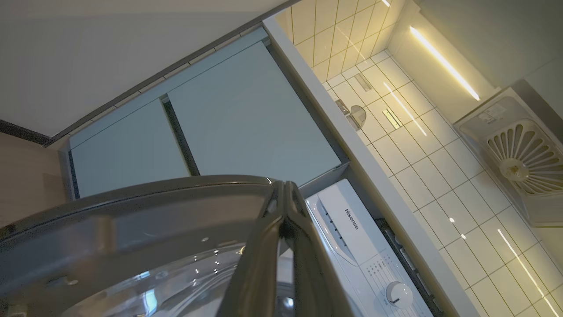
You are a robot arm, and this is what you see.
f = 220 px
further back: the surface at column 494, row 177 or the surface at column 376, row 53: surface at column 376, row 53
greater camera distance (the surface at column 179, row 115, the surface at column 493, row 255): surface at column 493, row 255
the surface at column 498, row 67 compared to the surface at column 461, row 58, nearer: surface at column 498, row 67
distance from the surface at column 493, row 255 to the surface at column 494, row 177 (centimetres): 32.7
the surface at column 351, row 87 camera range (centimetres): 113.5
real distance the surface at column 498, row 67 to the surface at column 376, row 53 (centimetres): 56.8
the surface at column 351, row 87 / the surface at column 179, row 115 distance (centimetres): 85.9
